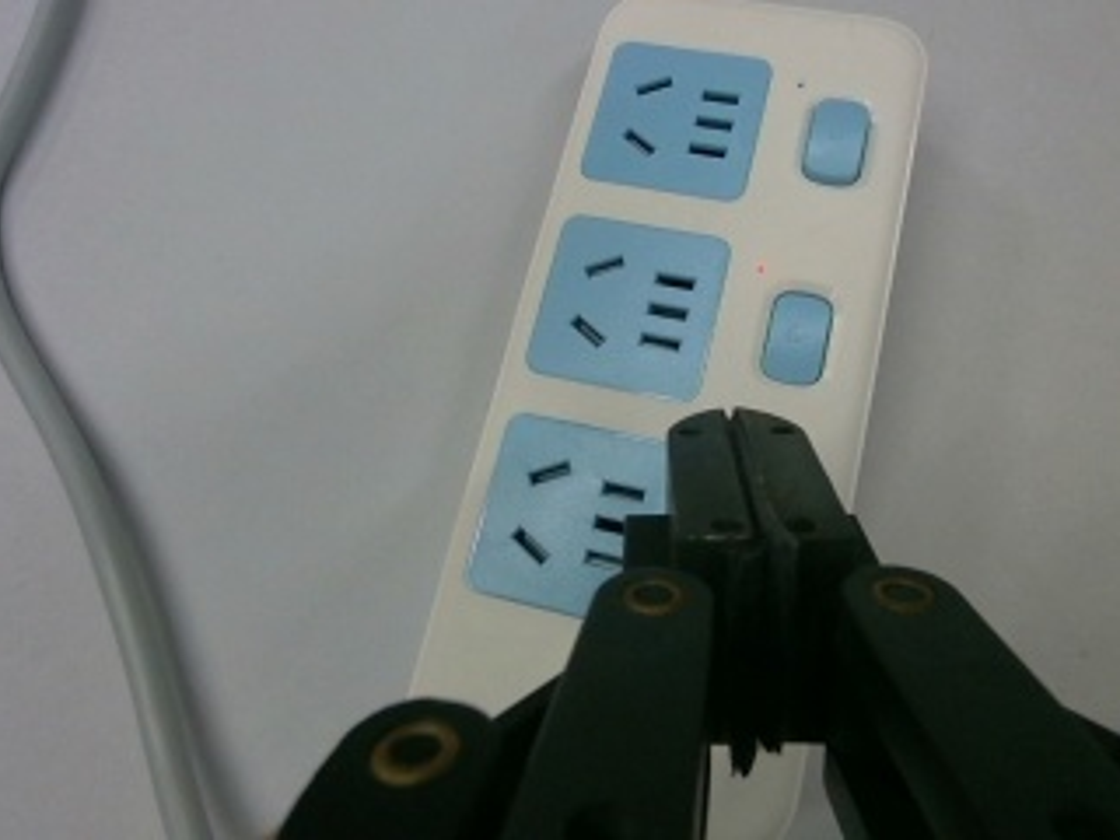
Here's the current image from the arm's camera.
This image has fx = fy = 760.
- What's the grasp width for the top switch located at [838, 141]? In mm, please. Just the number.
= 13
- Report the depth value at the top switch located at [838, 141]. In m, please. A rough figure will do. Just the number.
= 0.15
